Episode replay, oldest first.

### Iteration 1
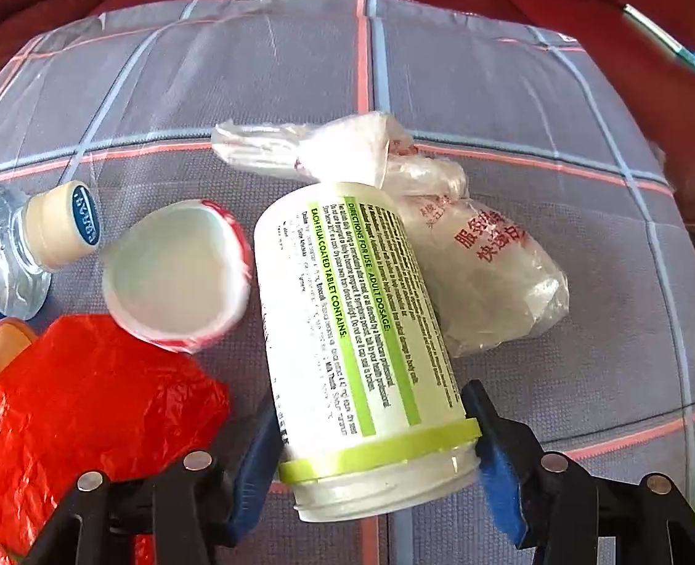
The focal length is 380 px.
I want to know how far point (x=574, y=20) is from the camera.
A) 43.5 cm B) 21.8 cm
A
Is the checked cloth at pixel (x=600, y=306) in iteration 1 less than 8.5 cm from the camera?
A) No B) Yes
A
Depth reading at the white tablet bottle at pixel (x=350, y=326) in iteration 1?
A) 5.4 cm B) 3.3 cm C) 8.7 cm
C

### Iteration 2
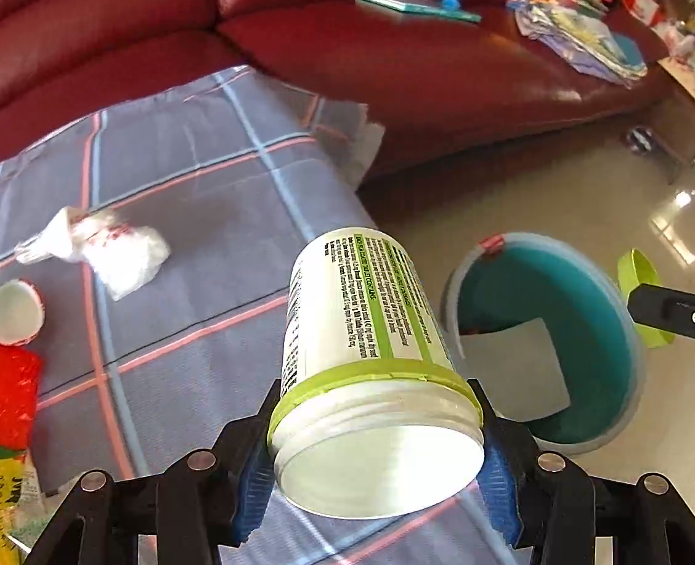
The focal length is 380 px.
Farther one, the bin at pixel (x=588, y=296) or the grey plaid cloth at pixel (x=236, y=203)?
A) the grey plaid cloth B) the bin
B
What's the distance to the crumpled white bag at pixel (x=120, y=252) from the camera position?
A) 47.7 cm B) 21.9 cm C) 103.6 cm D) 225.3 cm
B
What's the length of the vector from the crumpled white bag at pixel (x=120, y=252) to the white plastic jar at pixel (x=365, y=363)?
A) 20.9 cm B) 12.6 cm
A
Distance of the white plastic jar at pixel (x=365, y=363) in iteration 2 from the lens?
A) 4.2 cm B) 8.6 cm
B
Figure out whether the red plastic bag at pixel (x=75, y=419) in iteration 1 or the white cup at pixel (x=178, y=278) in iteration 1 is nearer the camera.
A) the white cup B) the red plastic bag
B
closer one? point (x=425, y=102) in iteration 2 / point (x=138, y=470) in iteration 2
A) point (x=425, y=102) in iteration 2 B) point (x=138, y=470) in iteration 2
B
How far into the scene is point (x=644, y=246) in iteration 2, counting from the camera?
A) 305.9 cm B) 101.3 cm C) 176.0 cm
B
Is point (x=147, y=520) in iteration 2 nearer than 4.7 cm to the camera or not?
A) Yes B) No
B
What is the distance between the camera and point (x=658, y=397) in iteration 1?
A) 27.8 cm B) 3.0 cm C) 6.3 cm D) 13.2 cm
D
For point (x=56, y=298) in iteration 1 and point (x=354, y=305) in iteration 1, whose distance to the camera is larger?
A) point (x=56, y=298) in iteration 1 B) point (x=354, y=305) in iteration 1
A
